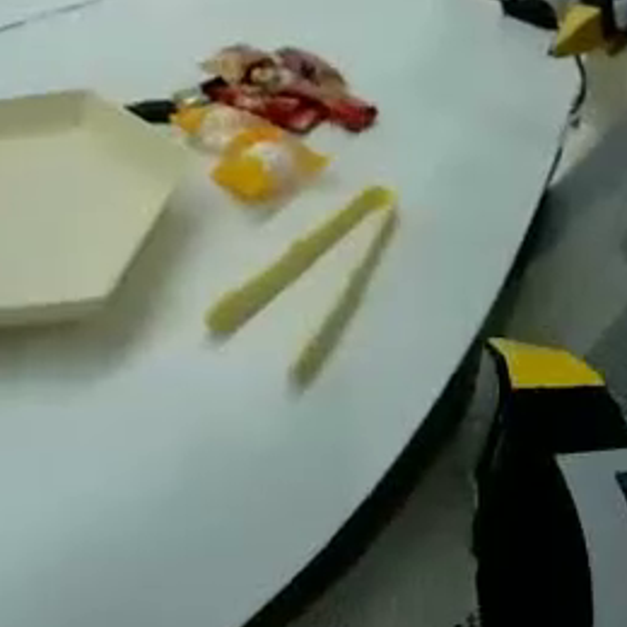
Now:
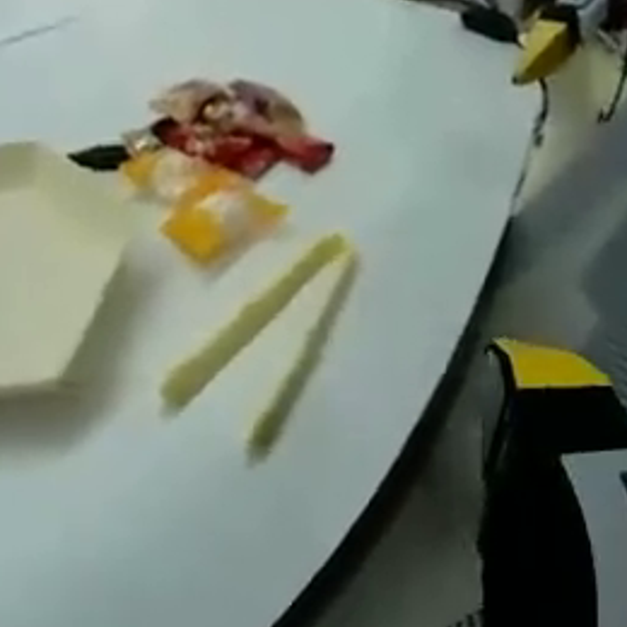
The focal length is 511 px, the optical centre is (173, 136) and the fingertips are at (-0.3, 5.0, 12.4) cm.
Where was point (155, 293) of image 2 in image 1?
[203, 229]
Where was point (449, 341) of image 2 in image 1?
[489, 289]
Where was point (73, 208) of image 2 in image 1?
[122, 151]
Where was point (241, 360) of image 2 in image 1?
[285, 296]
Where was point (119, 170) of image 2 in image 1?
[168, 120]
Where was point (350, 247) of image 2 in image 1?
[393, 199]
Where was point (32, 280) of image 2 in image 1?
[81, 214]
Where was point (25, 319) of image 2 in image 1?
[71, 248]
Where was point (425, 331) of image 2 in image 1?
[464, 278]
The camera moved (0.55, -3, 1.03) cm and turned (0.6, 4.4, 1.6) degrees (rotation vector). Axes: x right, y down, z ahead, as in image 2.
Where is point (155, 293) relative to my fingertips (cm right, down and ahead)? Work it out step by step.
In image 1: (203, 229)
Lens distortion: small
Corrected for the turn = (203, 229) rotated by (-0.6, -4.4, -1.6) degrees = (166, 234)
Shift in y = 234 - 293 = -59 px
Pixels from centre = 234 - 136 = 98 px
Depth = (focal length · move down - pixels from centre · move ahead) / shift = (511 · (-3) - 98 · 1.03) / (-59) = (-1533 - 100.94) / (-59) = -1633.94 / (-59) = 27.7 cm
Right of the camera ≈ -1.0 cm
Down from the camera ≈ 8.7 cm
Offset = (right, down, depth) - fingertips = (-1.0, 8.7, 27.7) - (-0.3, 5.0, 12.4) = (-0.7, 3.7, 15.3) cm
Between the fingers? no
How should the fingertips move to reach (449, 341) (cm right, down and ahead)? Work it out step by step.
In image 1: (489, 289)
Lens distortion: too large to triangulate
Depth ≈ 23.1 cm
Right of the camera ≈ 15.0 cm
Down from the camera ≈ 11.1 cm
Offset = (right, down, depth) - fingertips = (15.0, 11.1, 23.1) - (-0.3, 5.0, 12.4) = (15.3, 6.1, 10.7) cm
Between the fingers? no
